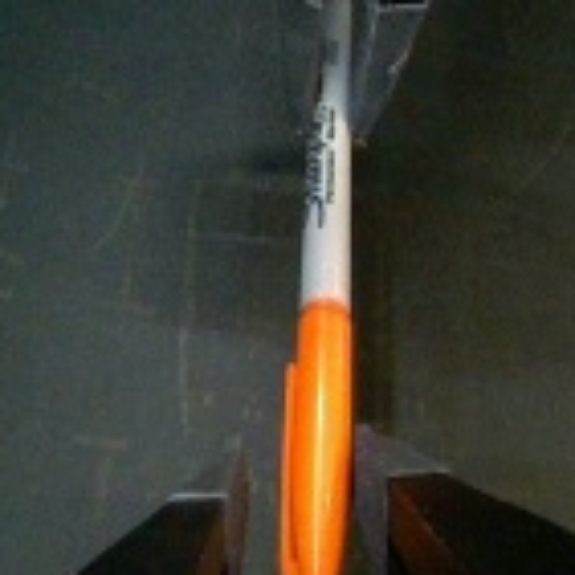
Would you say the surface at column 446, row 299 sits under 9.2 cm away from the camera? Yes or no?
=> No
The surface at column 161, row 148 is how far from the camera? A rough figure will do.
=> Around 24 cm
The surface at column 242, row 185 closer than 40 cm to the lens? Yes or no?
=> Yes
